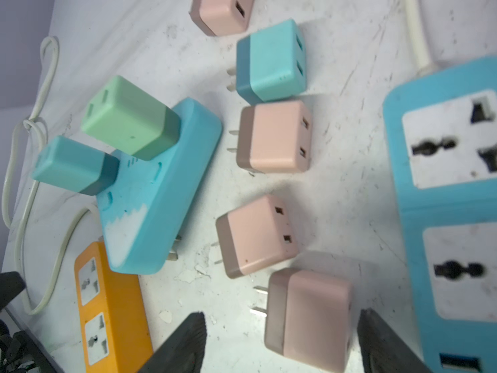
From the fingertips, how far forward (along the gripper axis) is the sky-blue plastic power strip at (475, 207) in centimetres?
1.5
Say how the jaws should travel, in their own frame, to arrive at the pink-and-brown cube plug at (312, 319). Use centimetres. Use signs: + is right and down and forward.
+1.9, +2.0, +1.6
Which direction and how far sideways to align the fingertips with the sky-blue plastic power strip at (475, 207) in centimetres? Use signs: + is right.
+7.9
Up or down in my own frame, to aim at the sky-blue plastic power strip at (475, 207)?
up
